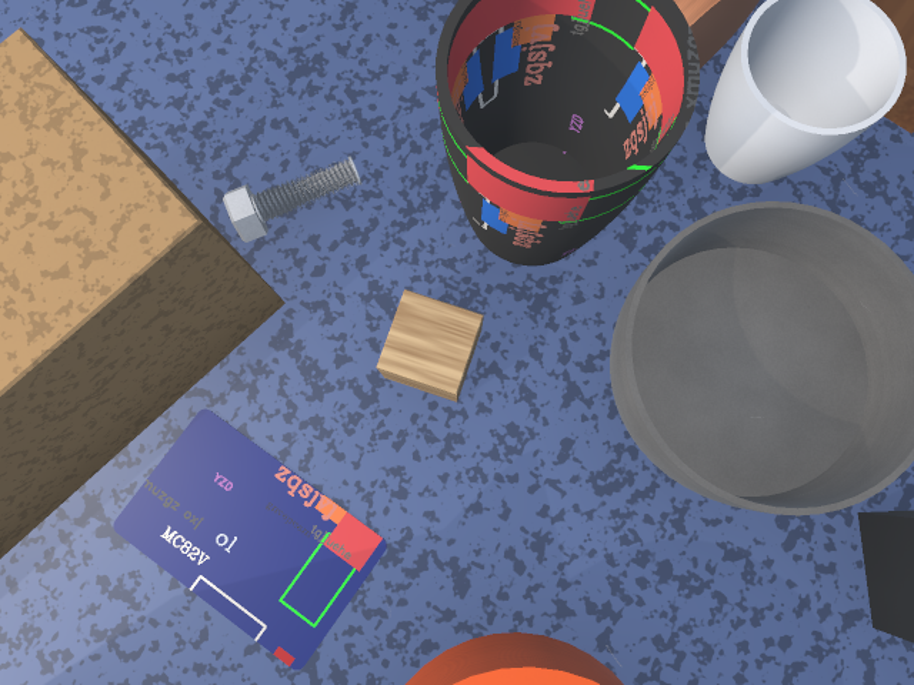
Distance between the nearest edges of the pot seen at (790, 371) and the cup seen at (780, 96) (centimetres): 2
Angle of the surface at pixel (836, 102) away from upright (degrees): 8
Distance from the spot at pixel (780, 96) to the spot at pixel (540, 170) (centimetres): 10
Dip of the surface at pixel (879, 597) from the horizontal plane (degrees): 90
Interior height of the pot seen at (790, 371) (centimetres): 4
